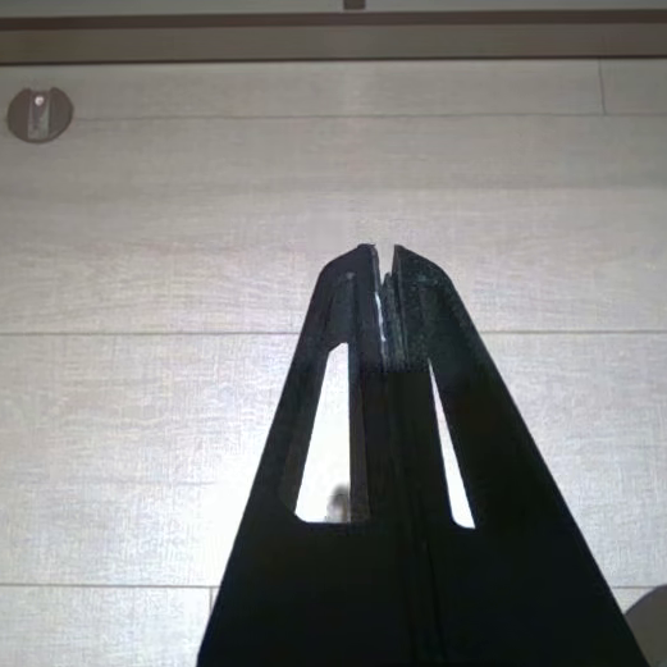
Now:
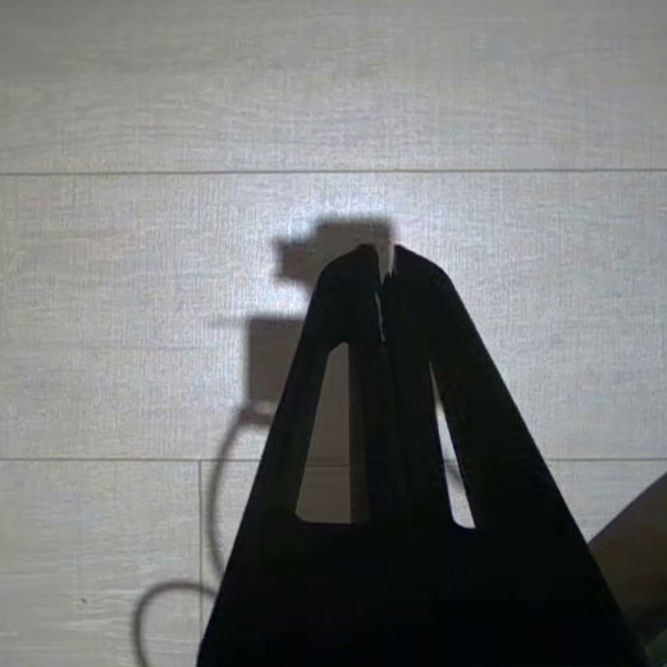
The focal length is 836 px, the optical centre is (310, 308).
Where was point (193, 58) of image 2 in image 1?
[219, 243]
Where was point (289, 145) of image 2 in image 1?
[296, 311]
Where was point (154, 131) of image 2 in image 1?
[184, 299]
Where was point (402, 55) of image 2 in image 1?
[389, 241]
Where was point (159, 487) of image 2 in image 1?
[173, 612]
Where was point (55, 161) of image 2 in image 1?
[100, 323]
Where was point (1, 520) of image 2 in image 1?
[24, 645]
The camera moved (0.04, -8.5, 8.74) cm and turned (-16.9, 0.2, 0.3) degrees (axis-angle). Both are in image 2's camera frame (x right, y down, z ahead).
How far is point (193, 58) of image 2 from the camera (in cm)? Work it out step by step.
Match in image 1: (219, 243)
Lens distortion: small
With the camera's turn undone = (219, 243) rotated by (16.9, -0.2, -0.3) degrees = (208, -18)
Shift in y = -18 - 58 = -76 px
Pixels from centre = -18 - 308 = -326 px
Depth = (focal length * move down - pixels from centre * move ahead) / shift = (836 * (-8.5) - (-326) * 8.74) / (-76) = (-7106 - (-2849.24)) / (-76) = -4256.76 / (-76) = 56.0 cm
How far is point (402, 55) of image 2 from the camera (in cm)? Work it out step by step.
Match in image 1: (389, 241)
Lens distortion: small
With the camera's turn undone = (389, 241) rotated by (16.9, -0.2, -0.3) degrees = (391, -21)
Shift in y = -21 - 55 = -76 px
Pixels from centre = -21 - 308 = -329 px
Depth = (focal length * move down - pixels from centre * move ahead) / shift = (836 * (-8.5) - (-329) * 8.74) / (-76) = (-7106 - (-2875.46)) / (-76) = -4230.54 / (-76) = 55.7 cm
